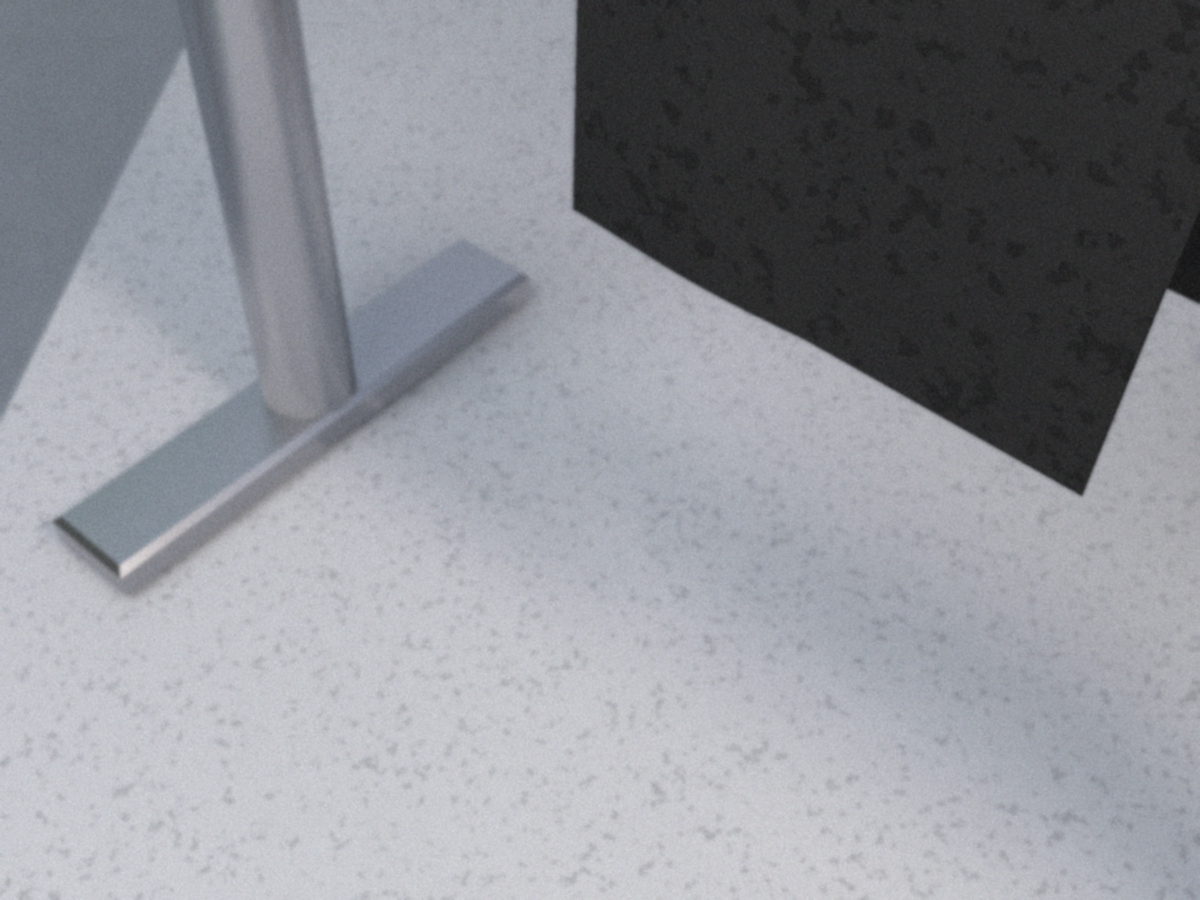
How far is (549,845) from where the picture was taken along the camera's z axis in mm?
347

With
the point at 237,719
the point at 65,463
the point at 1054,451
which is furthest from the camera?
the point at 65,463

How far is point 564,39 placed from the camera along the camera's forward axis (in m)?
0.58

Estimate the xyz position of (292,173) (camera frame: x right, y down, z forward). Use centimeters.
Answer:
(-7.6, -6.8, 36.3)

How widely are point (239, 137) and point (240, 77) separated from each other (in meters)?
0.02

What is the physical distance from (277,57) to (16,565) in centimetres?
16.1

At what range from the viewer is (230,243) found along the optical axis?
384mm

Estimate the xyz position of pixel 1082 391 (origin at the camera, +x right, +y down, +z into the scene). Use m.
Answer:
(0.070, -0.009, 0.214)

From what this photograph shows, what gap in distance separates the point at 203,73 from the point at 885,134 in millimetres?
190

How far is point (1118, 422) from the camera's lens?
443 millimetres

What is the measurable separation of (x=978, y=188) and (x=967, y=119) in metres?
0.01

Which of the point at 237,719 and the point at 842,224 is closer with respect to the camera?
the point at 842,224

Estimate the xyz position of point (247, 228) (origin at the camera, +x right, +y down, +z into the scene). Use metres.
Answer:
(-0.090, -0.056, 0.373)

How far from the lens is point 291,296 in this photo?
1.278ft

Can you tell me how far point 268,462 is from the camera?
1.355 ft

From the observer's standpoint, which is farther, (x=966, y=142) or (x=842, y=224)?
(x=842, y=224)

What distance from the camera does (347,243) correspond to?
0.49 metres

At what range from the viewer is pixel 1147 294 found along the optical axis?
198 mm

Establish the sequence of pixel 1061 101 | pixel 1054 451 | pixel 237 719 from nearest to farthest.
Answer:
1. pixel 1061 101
2. pixel 1054 451
3. pixel 237 719

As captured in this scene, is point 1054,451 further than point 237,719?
No

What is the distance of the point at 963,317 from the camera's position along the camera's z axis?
221mm

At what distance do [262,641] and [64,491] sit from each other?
82 millimetres

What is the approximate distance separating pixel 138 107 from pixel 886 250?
1793mm
